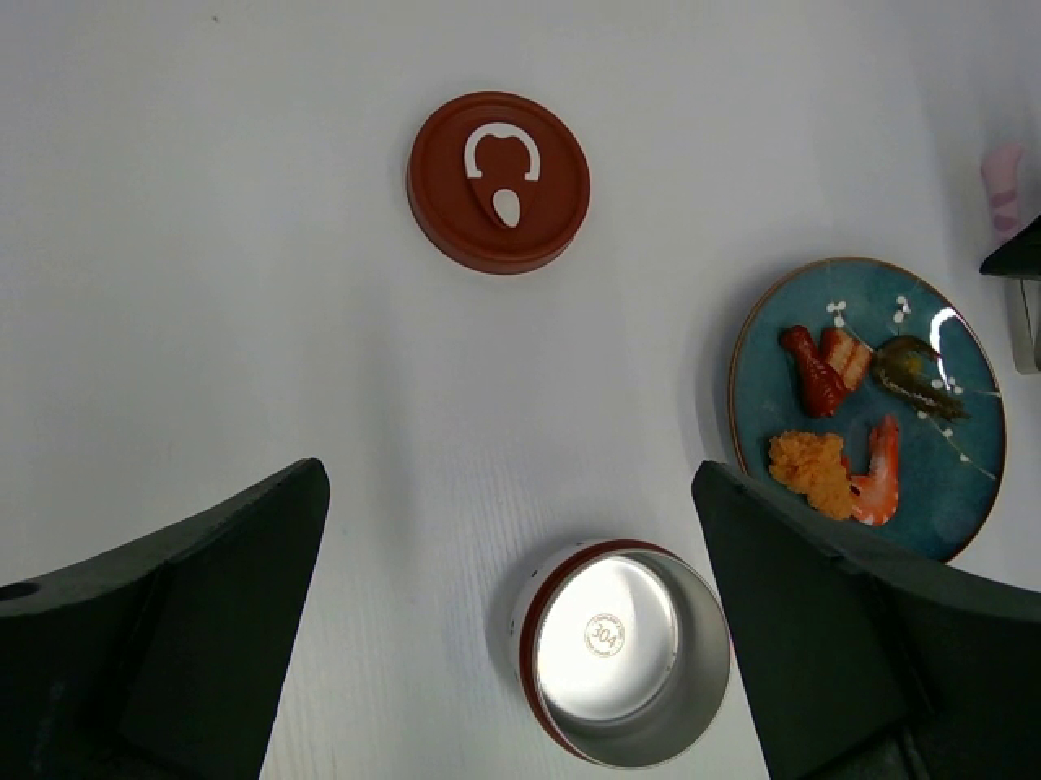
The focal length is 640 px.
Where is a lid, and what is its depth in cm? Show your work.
Position in the image: (496, 166)
Edge pixels: (414, 141), (579, 223)
Span in pixels = √((579 - 414)² + (223 - 141)²) = 184 px
True span ≈ 11.1 cm
Depth = focal length · true span / span in pixels = 640 · 11.1 / 184 = 38.6 cm
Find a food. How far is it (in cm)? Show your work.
Position in the image: (807, 467)
Edge pixels: (771, 476), (848, 476)
Span in pixels = 848 - 771 = 77 px
True span ≈ 4.6 cm
Depth = focal length · true span / span in pixels = 640 · 4.6 / 77 = 38.2 cm
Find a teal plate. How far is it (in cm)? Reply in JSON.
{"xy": [952, 462], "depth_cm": 43.6}
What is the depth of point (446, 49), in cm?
41.0
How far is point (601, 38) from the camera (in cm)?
43.9
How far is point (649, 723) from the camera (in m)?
0.350
